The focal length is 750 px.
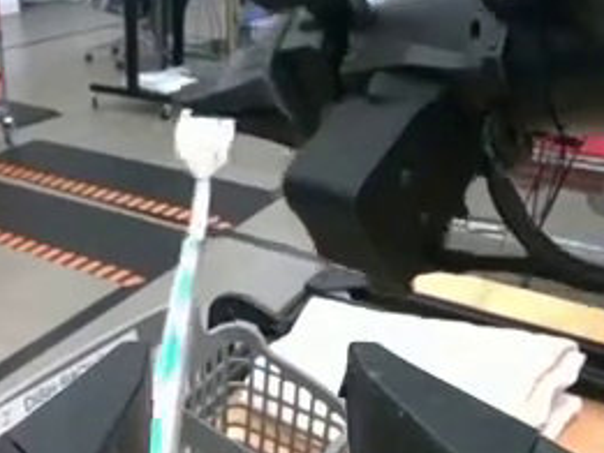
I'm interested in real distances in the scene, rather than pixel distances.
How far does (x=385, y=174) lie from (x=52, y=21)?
5.65 meters

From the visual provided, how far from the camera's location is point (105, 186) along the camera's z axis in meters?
3.15

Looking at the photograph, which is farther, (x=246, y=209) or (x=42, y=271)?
(x=246, y=209)

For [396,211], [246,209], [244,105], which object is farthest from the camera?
[246,209]

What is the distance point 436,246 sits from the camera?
0.27 meters

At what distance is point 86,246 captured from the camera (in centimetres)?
265.4

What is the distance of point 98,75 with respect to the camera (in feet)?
14.83

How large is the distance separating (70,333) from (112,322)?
136 millimetres

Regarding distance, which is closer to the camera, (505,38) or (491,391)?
(505,38)

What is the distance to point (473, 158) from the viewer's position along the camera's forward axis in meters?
0.27

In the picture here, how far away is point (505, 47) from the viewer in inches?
9.93

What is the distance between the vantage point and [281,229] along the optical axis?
289.5 centimetres

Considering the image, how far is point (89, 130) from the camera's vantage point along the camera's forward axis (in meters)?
3.80

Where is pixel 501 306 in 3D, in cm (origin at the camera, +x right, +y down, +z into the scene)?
(21.4, 8.8, 86.3)

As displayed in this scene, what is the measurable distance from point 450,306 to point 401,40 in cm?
59.4

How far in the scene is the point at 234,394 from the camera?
468mm

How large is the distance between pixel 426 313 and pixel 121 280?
5.851 feet

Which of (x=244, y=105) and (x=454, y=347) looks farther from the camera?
(x=454, y=347)

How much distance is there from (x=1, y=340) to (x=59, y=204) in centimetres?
101.2

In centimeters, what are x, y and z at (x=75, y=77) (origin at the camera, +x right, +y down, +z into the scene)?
(-146.8, -96.6, 471.1)

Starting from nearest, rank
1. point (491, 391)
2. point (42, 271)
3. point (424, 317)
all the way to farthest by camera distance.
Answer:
point (491, 391)
point (424, 317)
point (42, 271)

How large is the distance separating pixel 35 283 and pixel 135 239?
0.46 meters

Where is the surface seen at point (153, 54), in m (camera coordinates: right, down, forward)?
(-0.880, -1.014, 4.364)
